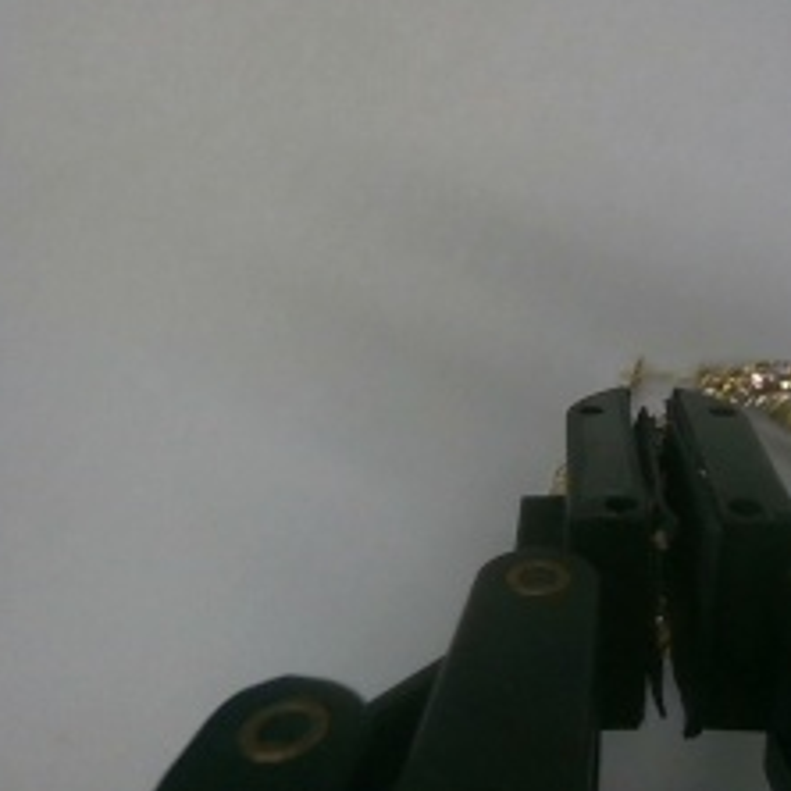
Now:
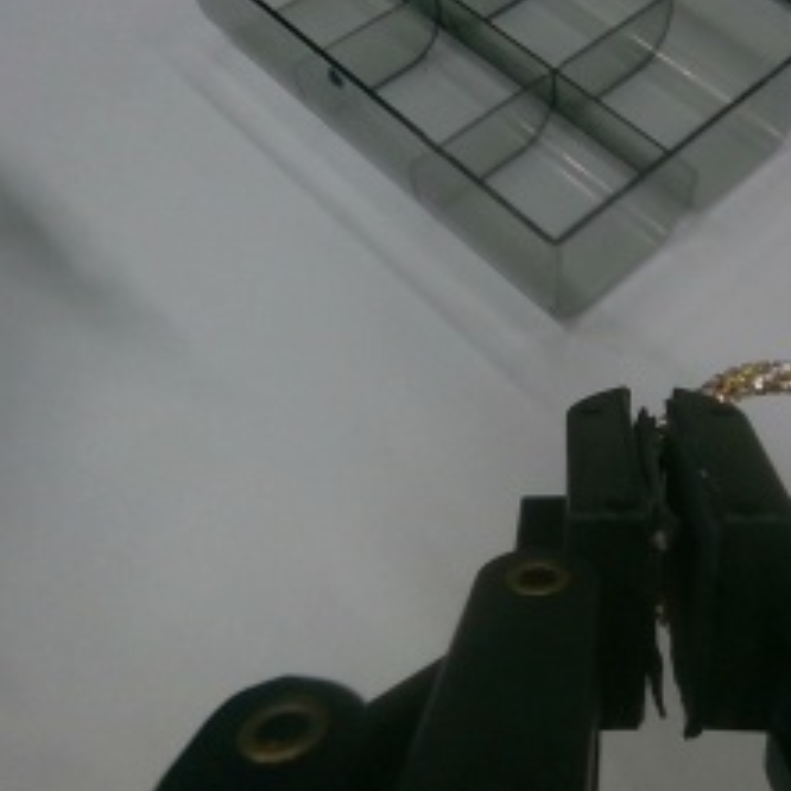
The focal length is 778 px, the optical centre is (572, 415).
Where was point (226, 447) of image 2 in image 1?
out of view
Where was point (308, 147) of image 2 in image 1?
out of view
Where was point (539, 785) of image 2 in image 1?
on the gripper
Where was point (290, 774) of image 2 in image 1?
on the gripper
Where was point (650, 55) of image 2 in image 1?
out of view
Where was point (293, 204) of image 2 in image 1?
out of view
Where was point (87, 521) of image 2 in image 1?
out of view
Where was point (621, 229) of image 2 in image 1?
out of view
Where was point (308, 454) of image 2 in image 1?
out of view
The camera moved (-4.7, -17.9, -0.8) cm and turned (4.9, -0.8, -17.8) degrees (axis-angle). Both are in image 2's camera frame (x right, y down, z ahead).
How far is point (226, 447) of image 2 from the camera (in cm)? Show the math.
In image 1: out of view, so can't triangulate
Estimated depth ≈ 21.9 cm
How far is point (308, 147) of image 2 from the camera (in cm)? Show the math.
In image 1: out of view, so can't triangulate
Estimated depth ≈ 26.9 cm
